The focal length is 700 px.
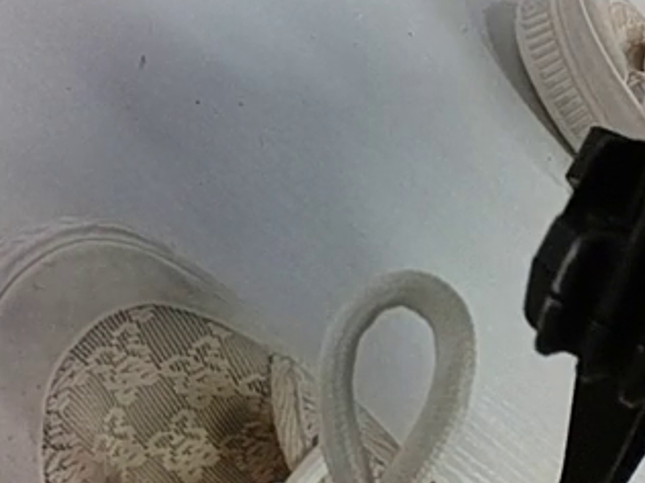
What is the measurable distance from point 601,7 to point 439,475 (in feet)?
0.791

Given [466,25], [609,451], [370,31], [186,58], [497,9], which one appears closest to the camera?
[609,451]

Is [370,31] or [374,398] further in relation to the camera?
[370,31]

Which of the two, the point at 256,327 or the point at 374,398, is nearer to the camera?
the point at 256,327

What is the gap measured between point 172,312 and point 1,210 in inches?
2.99

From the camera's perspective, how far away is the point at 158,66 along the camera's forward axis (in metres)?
0.235

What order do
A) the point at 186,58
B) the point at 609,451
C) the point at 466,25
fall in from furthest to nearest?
the point at 466,25, the point at 186,58, the point at 609,451

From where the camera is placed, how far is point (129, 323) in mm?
142

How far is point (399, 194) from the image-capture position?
265 mm

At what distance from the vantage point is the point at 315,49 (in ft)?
0.907

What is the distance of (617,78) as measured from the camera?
0.997ft

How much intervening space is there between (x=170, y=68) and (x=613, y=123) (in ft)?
0.677

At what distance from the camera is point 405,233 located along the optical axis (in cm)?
25.7

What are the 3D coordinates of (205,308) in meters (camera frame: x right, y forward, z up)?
(-0.026, 0.152, -0.015)

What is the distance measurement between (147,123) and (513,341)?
157 mm

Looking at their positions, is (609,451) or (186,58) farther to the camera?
(186,58)

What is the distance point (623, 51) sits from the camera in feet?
1.035

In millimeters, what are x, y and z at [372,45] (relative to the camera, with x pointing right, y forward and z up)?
(21, 294, 85)

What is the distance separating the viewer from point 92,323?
137mm

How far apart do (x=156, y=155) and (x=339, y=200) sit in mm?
68

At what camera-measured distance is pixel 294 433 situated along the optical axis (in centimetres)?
14.7

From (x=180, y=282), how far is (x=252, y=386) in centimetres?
2.8

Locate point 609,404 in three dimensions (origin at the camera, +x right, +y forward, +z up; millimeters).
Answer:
(58, 132, -35)
